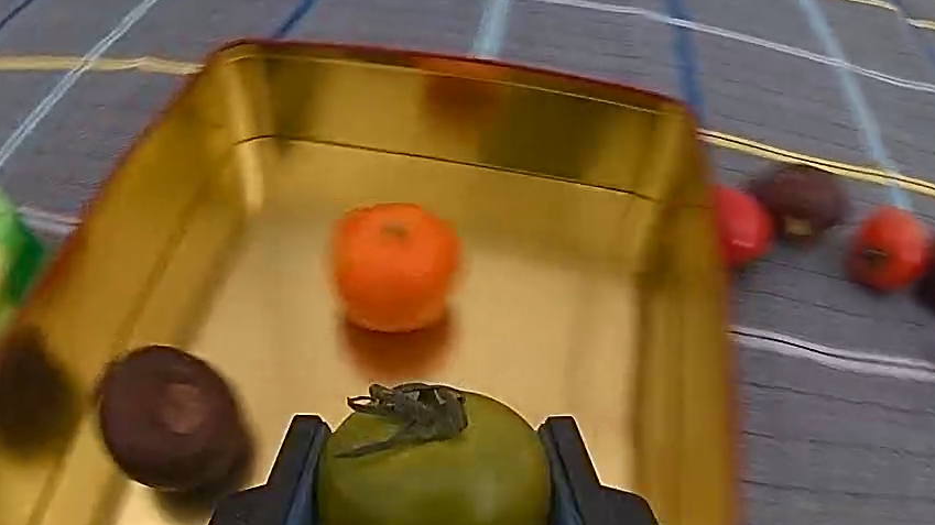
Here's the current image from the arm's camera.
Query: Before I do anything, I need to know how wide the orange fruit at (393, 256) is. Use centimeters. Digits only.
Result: 3.6
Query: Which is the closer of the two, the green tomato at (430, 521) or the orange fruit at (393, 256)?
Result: green tomato
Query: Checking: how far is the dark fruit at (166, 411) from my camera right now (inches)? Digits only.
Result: 6.4
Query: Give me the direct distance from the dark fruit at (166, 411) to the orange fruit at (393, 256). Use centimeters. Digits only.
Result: 7.6
